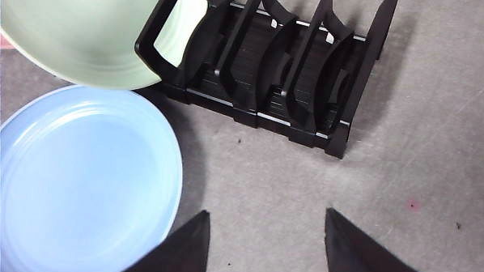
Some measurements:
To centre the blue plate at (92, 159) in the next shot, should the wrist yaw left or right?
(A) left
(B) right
A
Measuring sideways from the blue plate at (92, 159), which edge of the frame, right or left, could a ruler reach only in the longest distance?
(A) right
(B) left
A
